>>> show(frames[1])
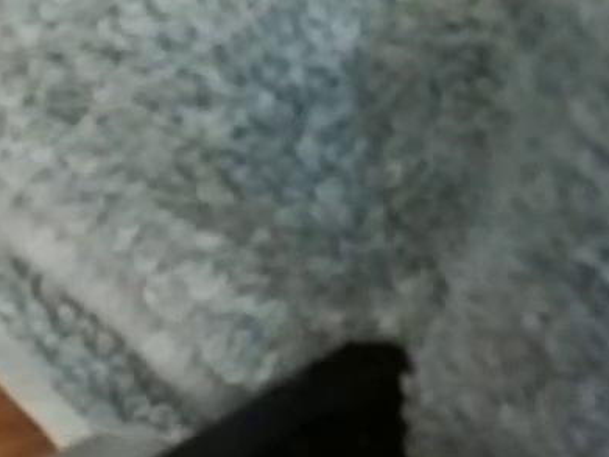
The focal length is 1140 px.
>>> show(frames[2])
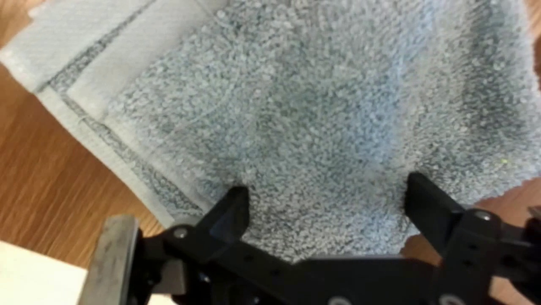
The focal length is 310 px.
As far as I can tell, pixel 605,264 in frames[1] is 12cm from the camera.
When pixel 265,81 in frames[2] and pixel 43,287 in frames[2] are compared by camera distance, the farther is pixel 43,287 in frames[2].
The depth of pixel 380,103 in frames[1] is 13cm.
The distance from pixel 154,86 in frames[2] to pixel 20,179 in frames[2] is 7cm.
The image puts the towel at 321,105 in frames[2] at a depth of 13cm.
